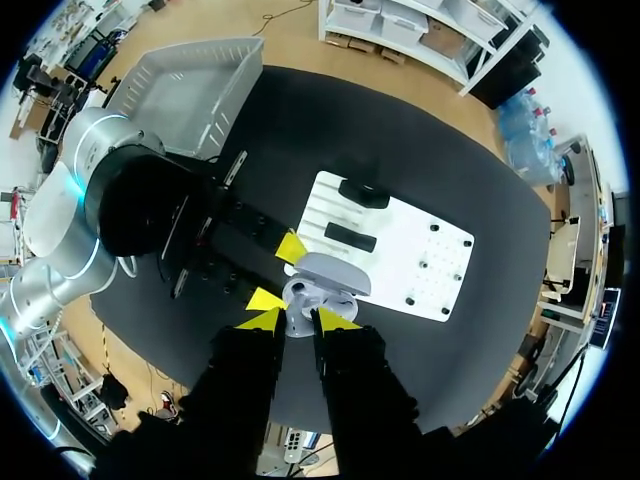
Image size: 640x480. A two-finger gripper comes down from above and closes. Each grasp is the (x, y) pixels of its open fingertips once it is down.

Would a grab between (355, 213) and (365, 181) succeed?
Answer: Yes

